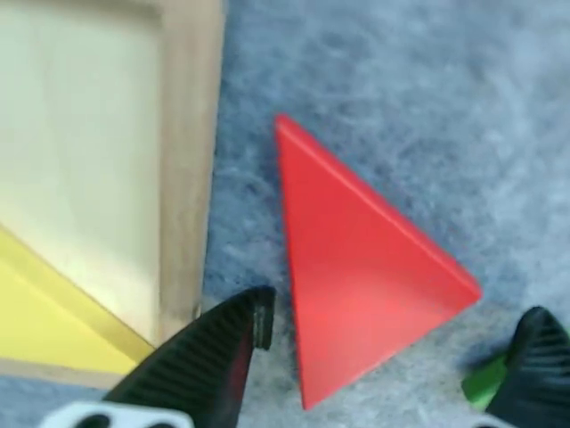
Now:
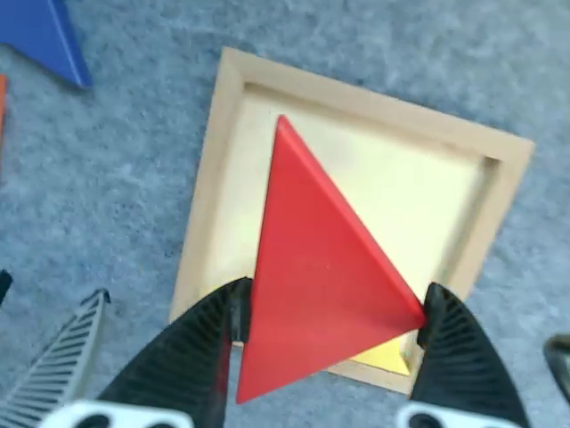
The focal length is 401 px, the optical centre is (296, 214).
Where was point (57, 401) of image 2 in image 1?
out of view
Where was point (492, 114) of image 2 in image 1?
out of view
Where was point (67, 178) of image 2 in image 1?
out of view
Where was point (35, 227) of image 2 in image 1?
out of view
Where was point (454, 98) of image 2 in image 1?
out of view
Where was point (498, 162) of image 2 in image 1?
[161, 11]
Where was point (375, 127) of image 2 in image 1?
out of view
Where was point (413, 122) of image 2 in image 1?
out of view
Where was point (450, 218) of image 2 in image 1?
[137, 137]
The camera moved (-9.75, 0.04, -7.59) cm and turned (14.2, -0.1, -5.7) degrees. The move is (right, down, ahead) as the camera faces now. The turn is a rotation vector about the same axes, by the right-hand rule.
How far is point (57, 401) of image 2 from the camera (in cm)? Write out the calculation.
In image 1: out of view, so can't triangulate
Depth: about 14.0 cm
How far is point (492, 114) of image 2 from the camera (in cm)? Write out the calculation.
In image 1: out of view, so can't triangulate
Depth: about 15.6 cm
